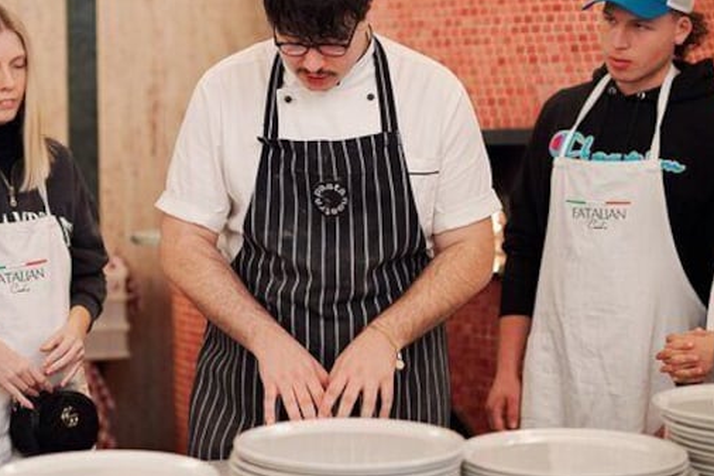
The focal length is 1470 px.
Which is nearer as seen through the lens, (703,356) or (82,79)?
(703,356)

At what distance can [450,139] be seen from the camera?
9.30 feet

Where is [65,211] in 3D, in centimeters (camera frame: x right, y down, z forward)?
(-70, -6, 347)

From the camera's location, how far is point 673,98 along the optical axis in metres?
3.44

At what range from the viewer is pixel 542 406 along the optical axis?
3.59 metres

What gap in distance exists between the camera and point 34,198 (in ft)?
11.1

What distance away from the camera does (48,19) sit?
20.8 feet

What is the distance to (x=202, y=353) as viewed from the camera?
302 centimetres

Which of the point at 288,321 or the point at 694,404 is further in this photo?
the point at 288,321

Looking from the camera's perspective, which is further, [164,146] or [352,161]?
[164,146]

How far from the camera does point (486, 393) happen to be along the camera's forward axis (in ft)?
16.8

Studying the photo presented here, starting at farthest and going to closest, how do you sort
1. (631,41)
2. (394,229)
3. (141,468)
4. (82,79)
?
(82,79) > (631,41) > (394,229) > (141,468)

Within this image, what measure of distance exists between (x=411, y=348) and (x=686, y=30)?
1143mm

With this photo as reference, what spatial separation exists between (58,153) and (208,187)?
0.85 metres

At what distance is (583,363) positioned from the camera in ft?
11.5

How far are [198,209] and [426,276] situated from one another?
1.49 ft

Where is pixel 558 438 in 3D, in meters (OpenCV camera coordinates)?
(0.30, 0.30, 2.25)

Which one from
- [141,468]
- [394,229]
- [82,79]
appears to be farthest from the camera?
[82,79]

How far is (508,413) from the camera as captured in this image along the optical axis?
347 cm

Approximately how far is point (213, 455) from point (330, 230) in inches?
21.0

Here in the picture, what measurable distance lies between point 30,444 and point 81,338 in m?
0.31

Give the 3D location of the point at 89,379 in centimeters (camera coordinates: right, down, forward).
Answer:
(-112, 59, 613)

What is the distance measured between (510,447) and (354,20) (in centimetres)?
79
